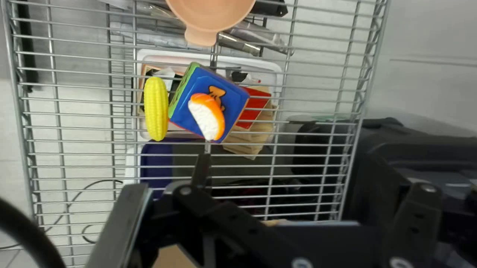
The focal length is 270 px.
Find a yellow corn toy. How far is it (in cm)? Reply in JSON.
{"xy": [156, 101], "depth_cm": 36.6}
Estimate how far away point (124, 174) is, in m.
1.098
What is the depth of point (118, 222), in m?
0.097
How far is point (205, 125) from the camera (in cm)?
31.0
